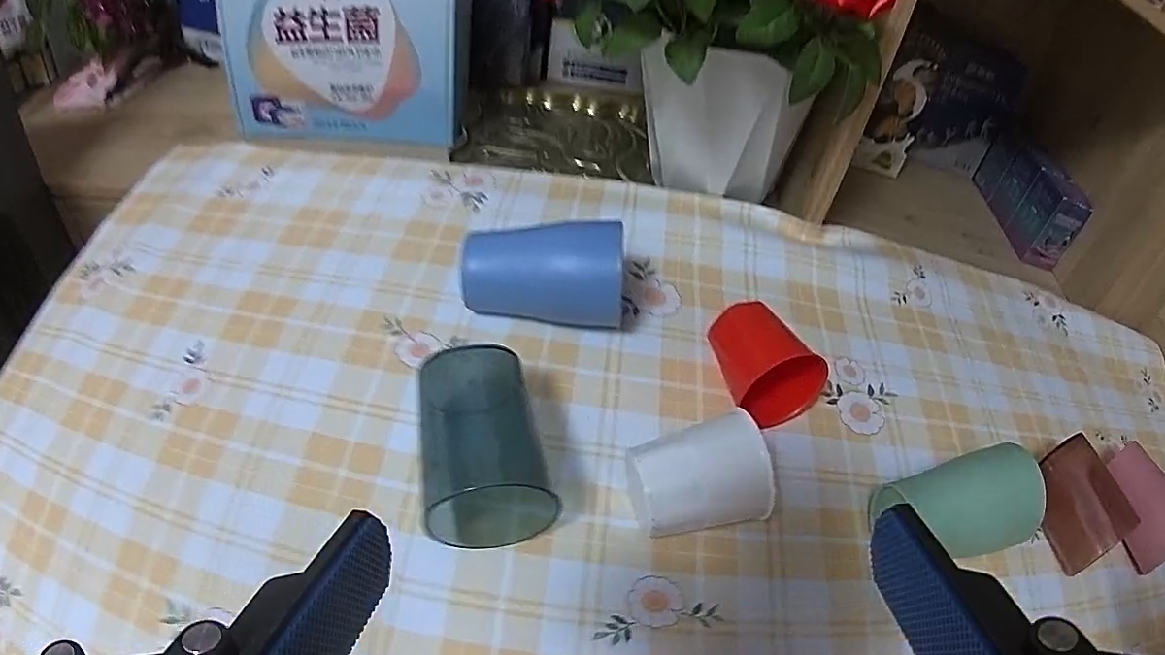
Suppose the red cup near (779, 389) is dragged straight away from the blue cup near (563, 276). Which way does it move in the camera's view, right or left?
right
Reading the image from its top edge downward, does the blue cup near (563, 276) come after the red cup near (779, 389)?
no
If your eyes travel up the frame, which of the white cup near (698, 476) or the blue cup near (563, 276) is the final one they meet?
the blue cup
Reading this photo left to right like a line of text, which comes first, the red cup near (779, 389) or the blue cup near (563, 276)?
the blue cup
